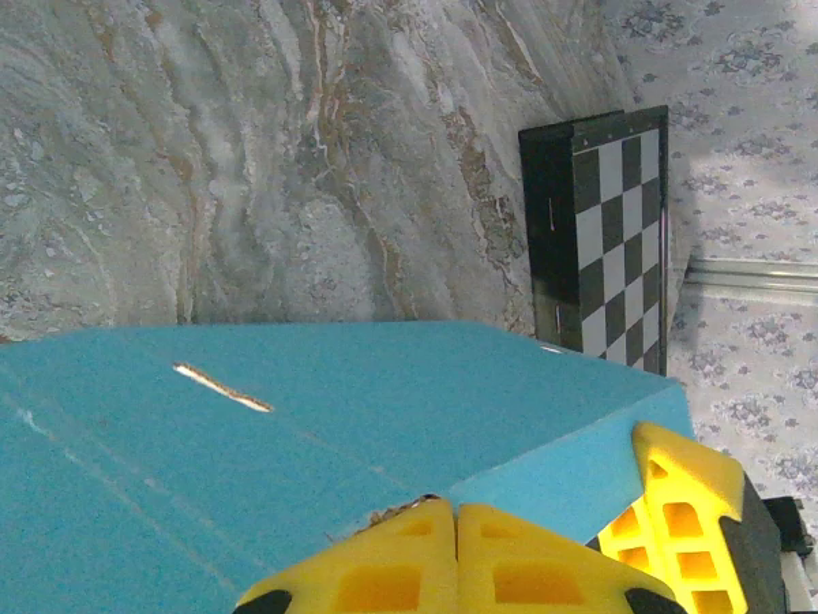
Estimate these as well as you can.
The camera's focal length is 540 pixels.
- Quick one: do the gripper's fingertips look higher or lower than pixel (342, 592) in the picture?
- higher
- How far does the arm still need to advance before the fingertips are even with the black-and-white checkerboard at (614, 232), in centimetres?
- 34.5 cm
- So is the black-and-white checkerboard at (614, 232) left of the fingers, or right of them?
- right
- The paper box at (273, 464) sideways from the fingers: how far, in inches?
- left 1.4 in
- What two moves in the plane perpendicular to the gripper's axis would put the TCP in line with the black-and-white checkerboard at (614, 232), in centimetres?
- right 13.0 cm, down 4.2 cm
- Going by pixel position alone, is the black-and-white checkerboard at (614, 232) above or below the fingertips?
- above
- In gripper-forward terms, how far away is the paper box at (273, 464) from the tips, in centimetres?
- 1.5 cm
